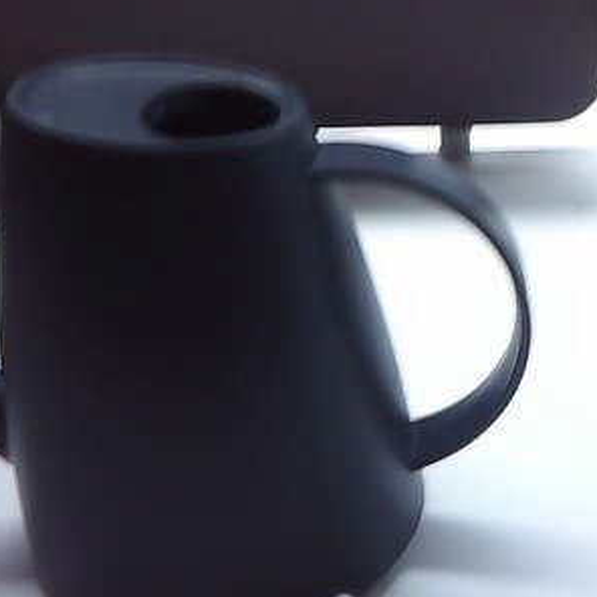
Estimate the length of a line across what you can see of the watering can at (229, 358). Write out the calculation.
Real span ≈ 19.2 cm
Endpoints: (3, 120), (406, 543)
Span in the image = √((406 - 3)² + (543 - 120)²) = 584 px
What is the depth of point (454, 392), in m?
0.421
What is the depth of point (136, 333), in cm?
25.6
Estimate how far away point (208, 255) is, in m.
0.249
